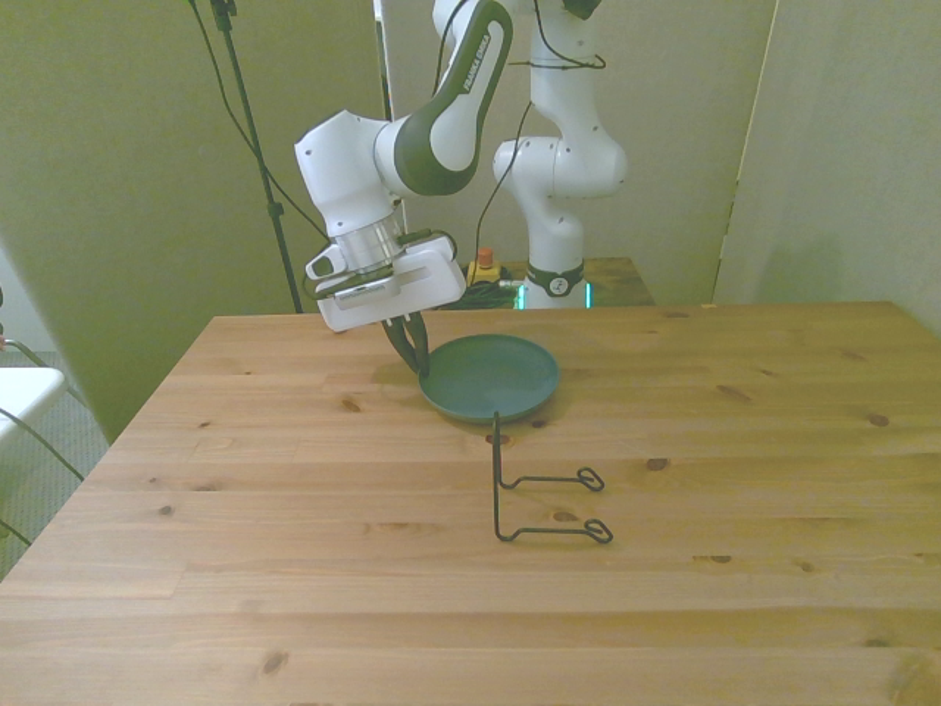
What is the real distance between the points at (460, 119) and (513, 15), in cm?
21.5
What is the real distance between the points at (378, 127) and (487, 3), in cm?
19.2
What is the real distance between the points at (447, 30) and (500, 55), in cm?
9.0
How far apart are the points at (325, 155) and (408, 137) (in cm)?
10.0
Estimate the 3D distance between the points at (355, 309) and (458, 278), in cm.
14.9
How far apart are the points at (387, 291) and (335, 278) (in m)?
0.068
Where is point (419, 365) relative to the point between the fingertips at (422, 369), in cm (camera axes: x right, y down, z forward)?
-0.3, -0.7, -1.6
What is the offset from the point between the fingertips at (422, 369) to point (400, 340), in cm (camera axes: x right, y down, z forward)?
-2.8, -4.1, -2.8
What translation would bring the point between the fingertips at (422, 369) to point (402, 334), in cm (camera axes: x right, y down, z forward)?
-2.5, -4.9, -3.1
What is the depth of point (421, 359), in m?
0.790
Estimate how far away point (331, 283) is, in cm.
74.5
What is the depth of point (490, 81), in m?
0.679
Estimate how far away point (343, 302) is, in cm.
76.6
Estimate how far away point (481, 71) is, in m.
0.671
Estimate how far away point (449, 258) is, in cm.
72.1
